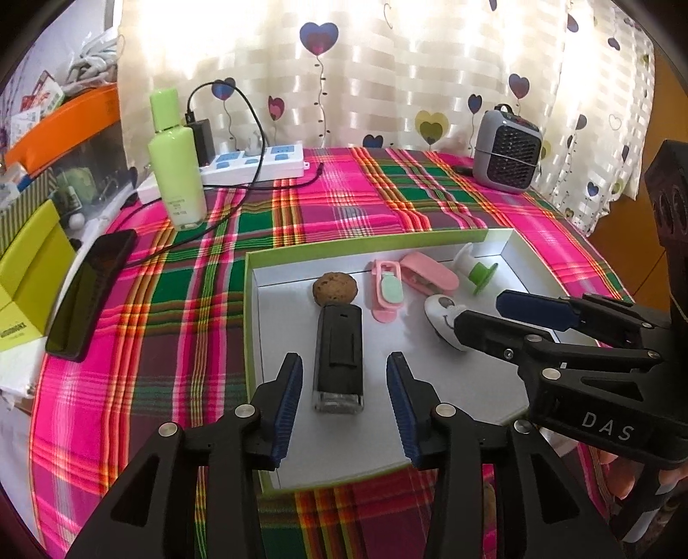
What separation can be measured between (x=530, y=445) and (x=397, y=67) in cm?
53.9

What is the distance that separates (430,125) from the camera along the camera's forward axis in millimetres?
444

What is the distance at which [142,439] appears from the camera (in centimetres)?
11.2

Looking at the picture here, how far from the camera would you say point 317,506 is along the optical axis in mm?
103

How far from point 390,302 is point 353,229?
0.364 ft

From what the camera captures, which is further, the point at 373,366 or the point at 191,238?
the point at 191,238

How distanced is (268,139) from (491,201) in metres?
0.387

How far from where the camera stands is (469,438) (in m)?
0.062

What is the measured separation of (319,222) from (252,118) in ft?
1.034

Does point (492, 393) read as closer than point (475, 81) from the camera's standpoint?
Yes

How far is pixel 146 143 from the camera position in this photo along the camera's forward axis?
0.330m

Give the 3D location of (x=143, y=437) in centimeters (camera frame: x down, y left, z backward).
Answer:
(9.2, 12.7, -11.3)

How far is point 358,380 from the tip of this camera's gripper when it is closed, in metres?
0.015

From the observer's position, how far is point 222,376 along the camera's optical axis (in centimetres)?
14.9

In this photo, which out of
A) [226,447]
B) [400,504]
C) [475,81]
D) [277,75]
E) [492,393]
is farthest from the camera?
[475,81]

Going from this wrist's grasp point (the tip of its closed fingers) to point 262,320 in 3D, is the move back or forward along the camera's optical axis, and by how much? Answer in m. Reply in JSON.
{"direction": "forward", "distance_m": 0.046}

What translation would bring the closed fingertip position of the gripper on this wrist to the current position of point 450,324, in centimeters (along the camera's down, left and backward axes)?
(-1.5, -6.8, -2.6)

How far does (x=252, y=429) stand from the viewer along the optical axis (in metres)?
0.071

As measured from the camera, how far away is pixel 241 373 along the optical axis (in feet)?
0.498

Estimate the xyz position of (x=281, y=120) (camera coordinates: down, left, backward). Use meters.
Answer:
(-0.302, 0.109, -0.385)

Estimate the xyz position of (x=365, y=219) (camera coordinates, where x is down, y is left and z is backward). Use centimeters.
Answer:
(-7.4, -2.2, -25.9)

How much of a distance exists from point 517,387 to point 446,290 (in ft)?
0.294

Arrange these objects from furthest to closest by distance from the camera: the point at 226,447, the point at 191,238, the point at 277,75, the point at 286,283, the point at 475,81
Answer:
1. the point at 475,81
2. the point at 277,75
3. the point at 191,238
4. the point at 286,283
5. the point at 226,447

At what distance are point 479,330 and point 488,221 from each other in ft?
0.747

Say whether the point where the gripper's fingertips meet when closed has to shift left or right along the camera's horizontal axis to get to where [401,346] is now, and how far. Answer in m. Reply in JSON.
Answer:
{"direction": "right", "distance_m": 0.039}

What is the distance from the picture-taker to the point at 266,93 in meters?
0.353
